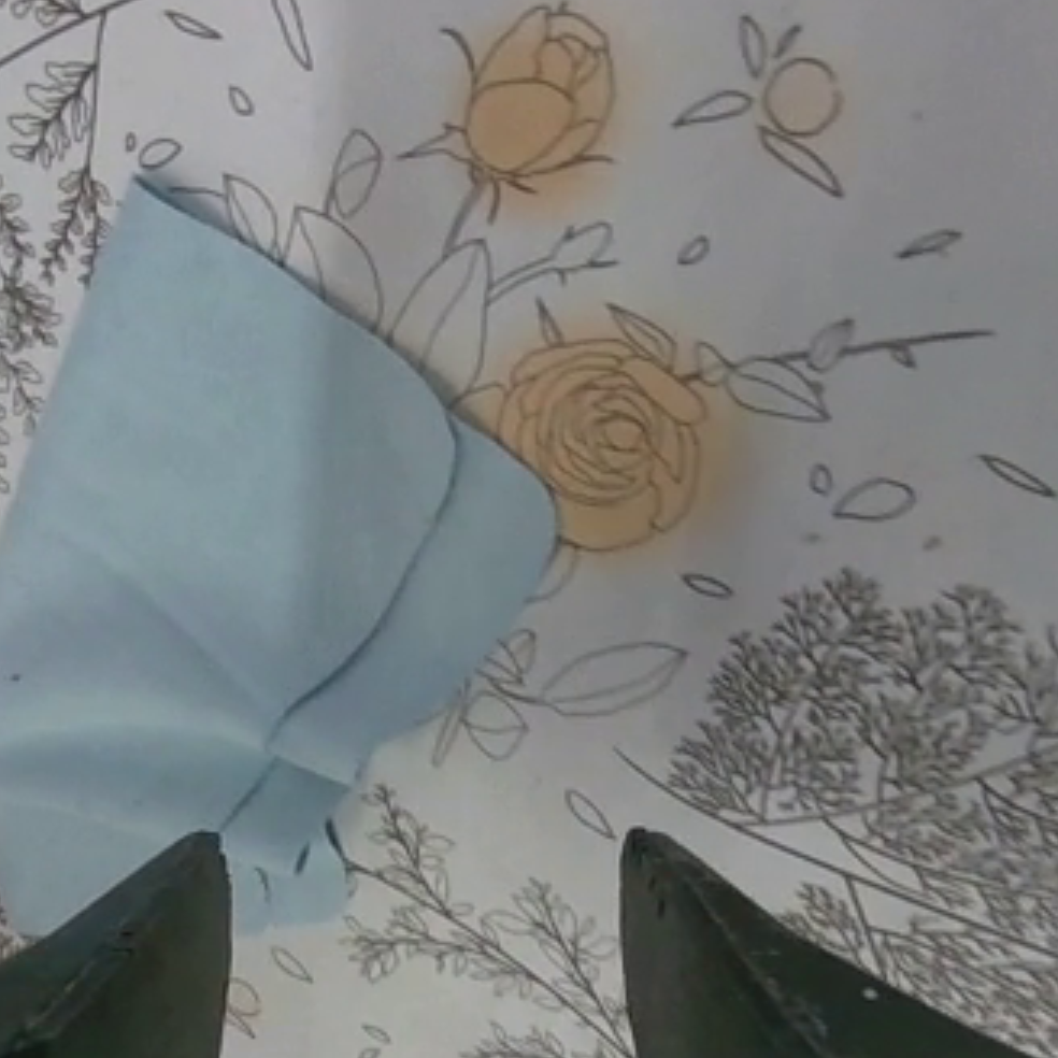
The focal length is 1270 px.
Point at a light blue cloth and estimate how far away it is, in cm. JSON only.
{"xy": [259, 559], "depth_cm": 18.0}
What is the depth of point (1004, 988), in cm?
16.0
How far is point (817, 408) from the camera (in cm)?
14.3
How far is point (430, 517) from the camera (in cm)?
16.7
